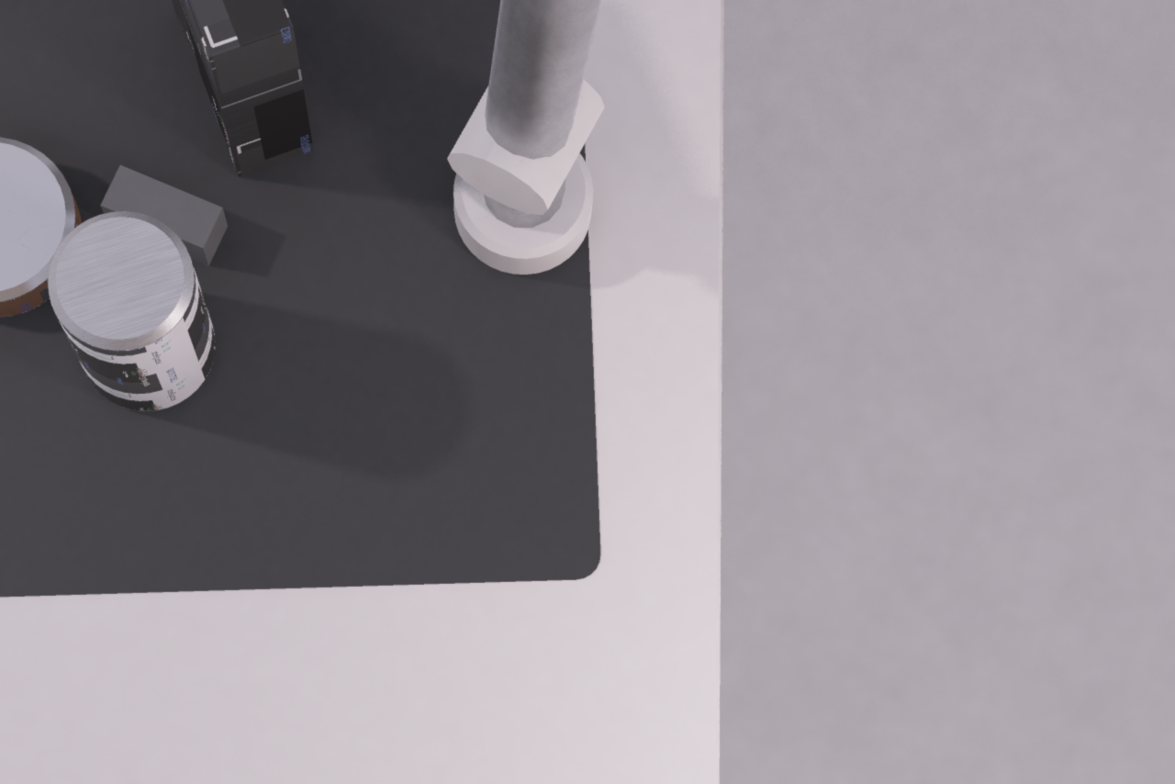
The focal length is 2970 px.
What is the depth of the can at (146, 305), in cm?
133.7
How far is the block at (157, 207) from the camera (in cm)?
144.9
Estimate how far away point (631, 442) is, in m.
1.462
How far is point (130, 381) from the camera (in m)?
1.396
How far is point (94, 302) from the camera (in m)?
1.344
